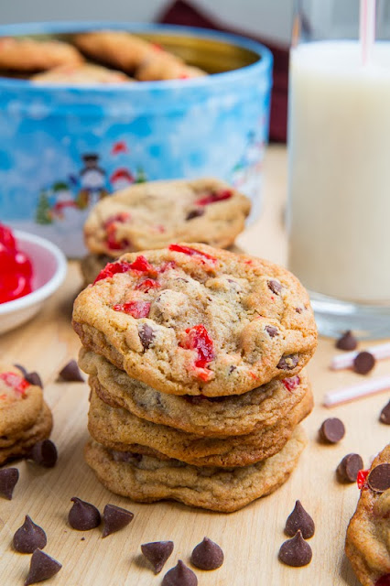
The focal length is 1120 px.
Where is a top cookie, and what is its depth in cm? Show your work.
Pixel: (198, 320)
Opposite edges: (75, 309), (315, 330)
Size in the image = √((315 - 75)² + (330 - 309)²) = 241 px
True size ≈ 7.4 cm
Distance = focal length × true size / size in the image = 1120 × 7.4 / 241 = 34.4 cm
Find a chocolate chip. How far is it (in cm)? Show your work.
Pixel: (299, 522)
Opposite edges: (296, 502), (305, 538)
Size in the image = √((305 - 296)² + (538 - 502)²) = 37 px
True size ≈ 1.1 cm
Distance = focal length × true size / size in the image = 1120 × 1.1 / 37 = 33.3 cm
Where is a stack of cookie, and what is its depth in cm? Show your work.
Pixel: (196, 375)
Opposite edges: (187, 244), (205, 507)
Size in the image = √((205 - 187)² + (507 - 244)²) = 264 px
True size ≈ 8.1 cm
Distance = focal length × true size / size in the image = 1120 × 8.1 / 264 = 34.4 cm
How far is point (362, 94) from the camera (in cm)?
40.7
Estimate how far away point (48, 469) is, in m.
0.365
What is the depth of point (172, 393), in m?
0.323
